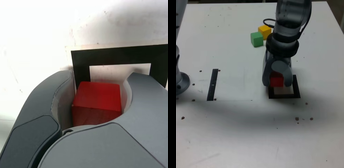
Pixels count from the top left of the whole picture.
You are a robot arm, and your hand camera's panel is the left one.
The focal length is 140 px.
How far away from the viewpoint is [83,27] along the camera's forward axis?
0.13 m

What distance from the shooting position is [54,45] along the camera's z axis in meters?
0.14

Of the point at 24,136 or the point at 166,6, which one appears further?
the point at 166,6

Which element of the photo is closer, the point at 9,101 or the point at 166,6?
the point at 166,6

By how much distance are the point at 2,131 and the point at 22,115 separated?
0.21 metres

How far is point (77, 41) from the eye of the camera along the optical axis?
13.8cm

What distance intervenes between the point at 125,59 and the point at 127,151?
105 mm

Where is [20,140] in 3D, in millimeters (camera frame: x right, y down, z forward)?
(-30, 27, 62)

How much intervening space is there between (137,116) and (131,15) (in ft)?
0.30

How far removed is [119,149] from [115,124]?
1.2cm

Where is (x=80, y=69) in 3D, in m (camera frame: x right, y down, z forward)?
(-0.004, -0.016, 0.154)

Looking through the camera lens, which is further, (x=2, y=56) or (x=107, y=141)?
(x=2, y=56)

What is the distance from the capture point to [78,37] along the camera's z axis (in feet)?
0.44

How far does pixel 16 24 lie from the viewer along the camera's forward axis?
135mm

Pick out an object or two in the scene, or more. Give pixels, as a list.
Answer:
- red cube (97,102)

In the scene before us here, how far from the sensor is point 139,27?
0.410 ft

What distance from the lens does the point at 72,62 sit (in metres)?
0.15

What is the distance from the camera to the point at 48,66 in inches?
6.16
